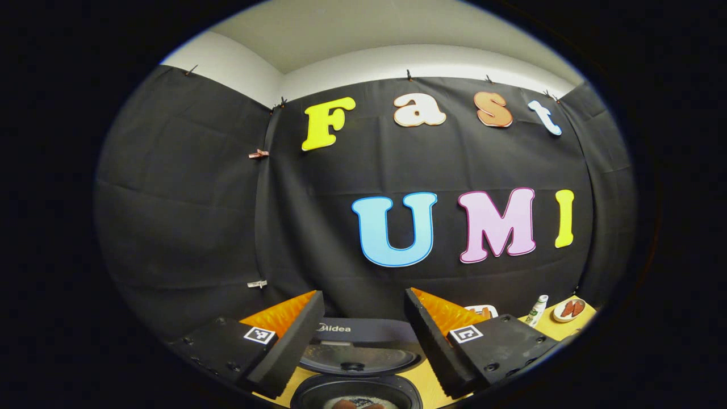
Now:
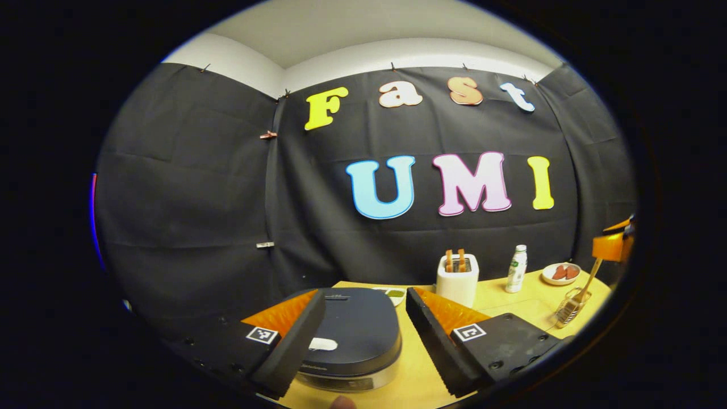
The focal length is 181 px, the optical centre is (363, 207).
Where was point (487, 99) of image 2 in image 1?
[517, 120]
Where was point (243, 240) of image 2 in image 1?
[232, 279]
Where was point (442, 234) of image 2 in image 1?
[459, 282]
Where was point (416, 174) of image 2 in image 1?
[436, 213]
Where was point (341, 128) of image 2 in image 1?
[346, 150]
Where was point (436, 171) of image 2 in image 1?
[461, 212]
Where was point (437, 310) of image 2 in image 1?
on the gripper
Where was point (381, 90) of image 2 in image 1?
[397, 103]
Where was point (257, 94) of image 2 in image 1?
[248, 102]
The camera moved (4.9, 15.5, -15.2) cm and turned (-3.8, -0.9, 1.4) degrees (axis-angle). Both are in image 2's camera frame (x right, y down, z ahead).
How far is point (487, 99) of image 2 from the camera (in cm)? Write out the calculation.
In image 1: (517, 120)
Lens distortion: too large to triangulate
Depth: about 66.0 cm
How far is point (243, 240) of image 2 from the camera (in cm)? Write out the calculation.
In image 1: (232, 279)
Lens distortion: too large to triangulate
Depth: about 78.3 cm
